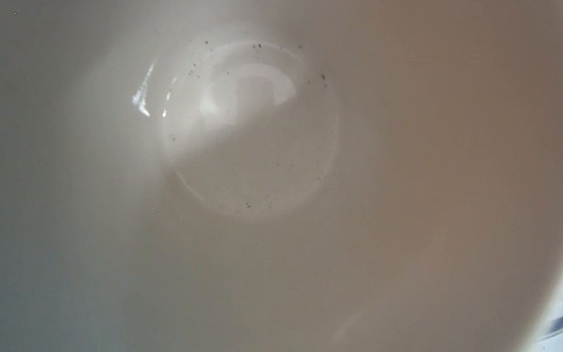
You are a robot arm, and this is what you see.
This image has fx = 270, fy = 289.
1. Is the surface at (338, 340) more in the foreground than the surface at (320, 307)? Reply YES or NO.
YES
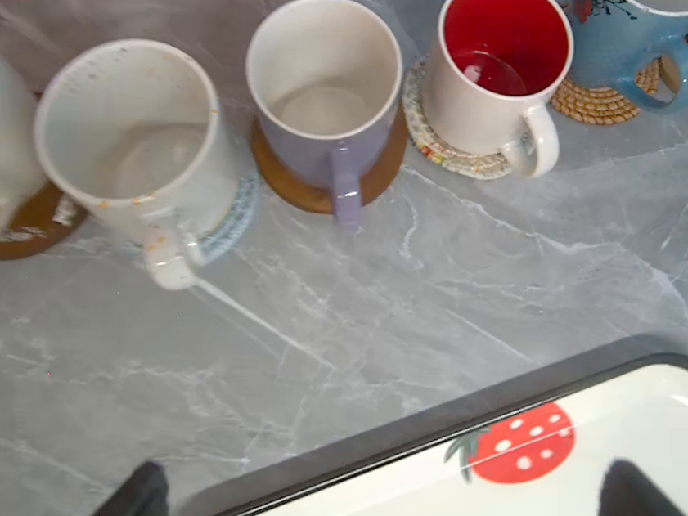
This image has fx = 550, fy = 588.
2. Is the surface at (15, 154) more in the foreground than the surface at (228, 256)? Reply YES or NO.
YES
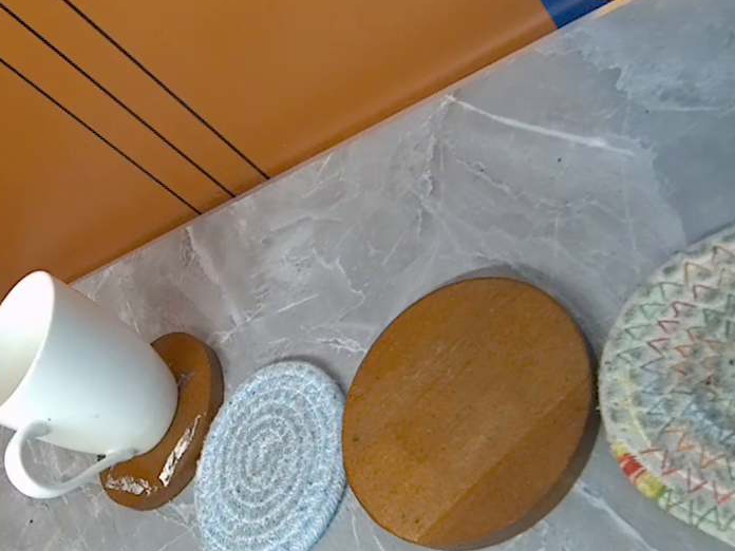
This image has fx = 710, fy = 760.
3. Is the surface at (87, 113) more in the foreground than the surface at (396, 445)? Reply YES or NO.
NO
